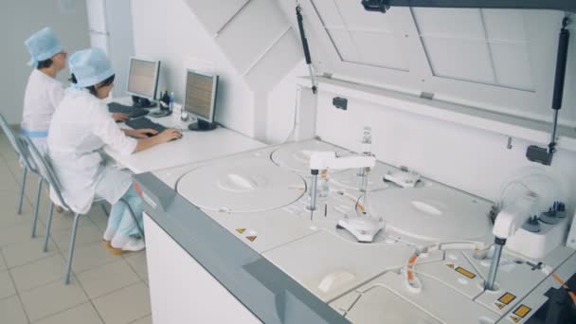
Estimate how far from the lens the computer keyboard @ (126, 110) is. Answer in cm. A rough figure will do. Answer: In camera coordinates, the computer keyboard @ (126, 110) has a depth of 400 centimetres.
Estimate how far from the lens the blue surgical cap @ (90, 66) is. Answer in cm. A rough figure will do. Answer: In camera coordinates, the blue surgical cap @ (90, 66) has a depth of 298 centimetres.
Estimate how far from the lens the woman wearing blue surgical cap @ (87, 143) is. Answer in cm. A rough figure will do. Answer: In camera coordinates, the woman wearing blue surgical cap @ (87, 143) has a depth of 309 centimetres.
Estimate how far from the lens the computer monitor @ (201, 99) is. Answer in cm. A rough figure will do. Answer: In camera coordinates, the computer monitor @ (201, 99) has a depth of 342 centimetres.
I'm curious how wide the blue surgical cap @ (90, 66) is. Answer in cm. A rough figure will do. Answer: The blue surgical cap @ (90, 66) measures 24 centimetres across.
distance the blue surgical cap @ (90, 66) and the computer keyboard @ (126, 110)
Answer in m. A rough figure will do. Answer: In the real scene, the blue surgical cap @ (90, 66) and the computer keyboard @ (126, 110) are separated by 1.04 metres, point to point.
